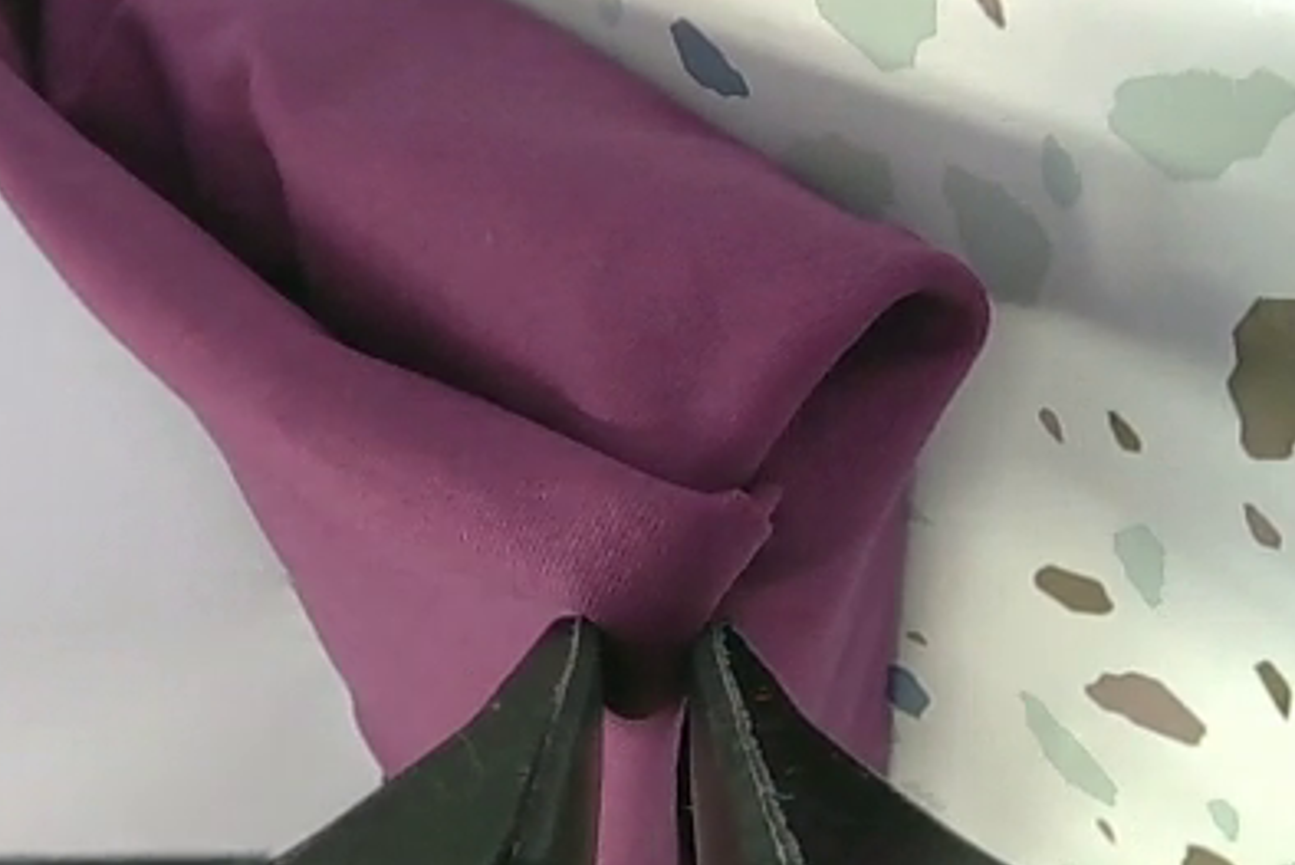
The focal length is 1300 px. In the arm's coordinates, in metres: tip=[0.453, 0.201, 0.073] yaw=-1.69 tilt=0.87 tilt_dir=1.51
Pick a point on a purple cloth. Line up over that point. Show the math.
Purple cloth: at (524, 356)
Spot straight below the gripper: (821, 512)
Offset right in the image ≈ -0.033 m
Offset up in the image ≈ 0.013 m
Image right, in the arm's axes = (cos(yaw), sin(yaw)) = (cos(-1.69), sin(-1.69)) = (-0.119, -0.993)
Image up, in the arm's axes = (-sin(yaw), cos(yaw)) = (0.993, -0.119)
Move = offset right · image right + offset up · image up = -0.033 · (-0.119, -0.993) + 0.013 · (0.993, -0.119) = (0.017, 0.031) m
New position = tip + move = (0.453, 0.201) + (0.017, 0.031) = (0.470, 0.232) m
Distance to move = √(0.017² + 0.031²) = 0.035 m
Already lined up (within 0.02 m)? 0.035 ≥ 0.02, so no
